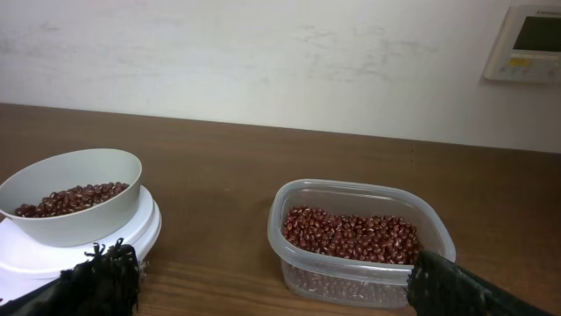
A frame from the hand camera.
[INFO] farthest of the point at 105,43 and the point at 138,216: The point at 105,43
[INFO] greater camera distance (the point at 314,117, the point at 519,285): The point at 314,117
[INFO] the point at 174,132 depth estimate: 582 millimeters
[INFO] the point at 381,29 distance from lens: 525 millimeters
[INFO] the point at 546,161 distance from viewpoint: 557 millimeters
